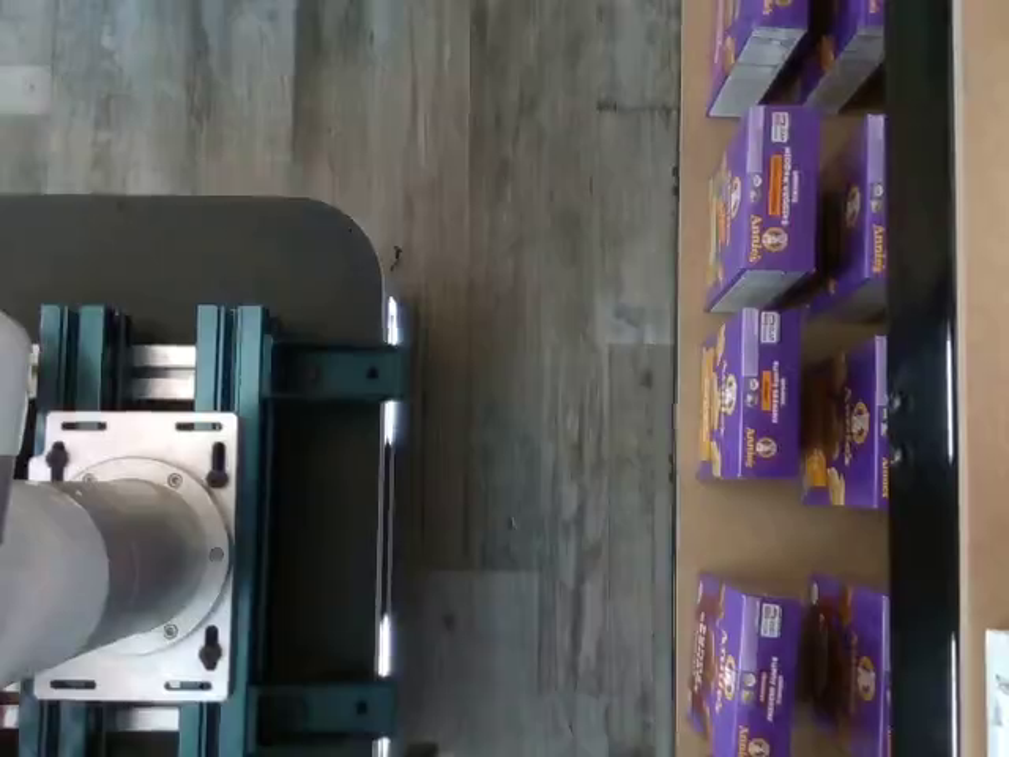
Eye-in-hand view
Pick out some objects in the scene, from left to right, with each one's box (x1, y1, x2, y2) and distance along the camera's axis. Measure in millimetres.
- purple snack box: [689, 576, 802, 757]; 737 mm
- purple snack box: [698, 308, 801, 479]; 760 mm
- purple snack box: [706, 106, 820, 312]; 772 mm
- purple snack box: [708, 0, 809, 117]; 813 mm
- purple snack box: [799, 0, 884, 114]; 836 mm
- purple snack box: [802, 336, 889, 509]; 826 mm
- purple snack box: [810, 576, 892, 757]; 810 mm
- purple snack box: [810, 115, 888, 320]; 797 mm

